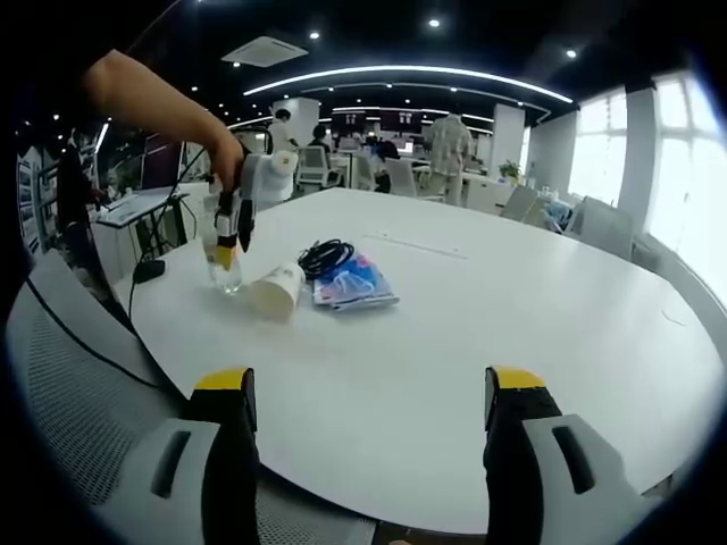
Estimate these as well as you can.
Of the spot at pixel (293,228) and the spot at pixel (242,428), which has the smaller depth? the spot at pixel (242,428)
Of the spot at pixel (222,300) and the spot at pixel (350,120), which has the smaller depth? the spot at pixel (222,300)
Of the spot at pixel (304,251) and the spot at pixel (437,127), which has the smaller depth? the spot at pixel (304,251)
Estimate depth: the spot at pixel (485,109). ~457.4 centimeters
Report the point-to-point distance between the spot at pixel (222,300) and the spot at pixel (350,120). ~375.8 centimeters
